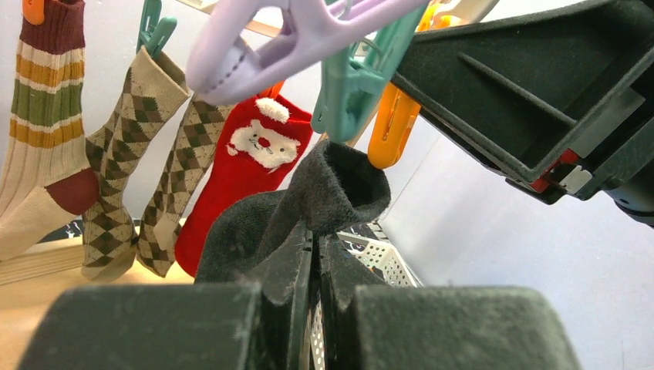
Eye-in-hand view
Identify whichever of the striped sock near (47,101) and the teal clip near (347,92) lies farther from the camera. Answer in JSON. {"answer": "striped sock"}
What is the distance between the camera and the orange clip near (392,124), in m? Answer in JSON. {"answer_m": 0.150}
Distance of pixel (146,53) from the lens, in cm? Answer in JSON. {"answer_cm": 28.8}
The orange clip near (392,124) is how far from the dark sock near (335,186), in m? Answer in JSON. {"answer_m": 0.044}
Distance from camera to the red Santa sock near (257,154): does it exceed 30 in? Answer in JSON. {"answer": false}
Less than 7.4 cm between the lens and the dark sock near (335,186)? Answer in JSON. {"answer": false}
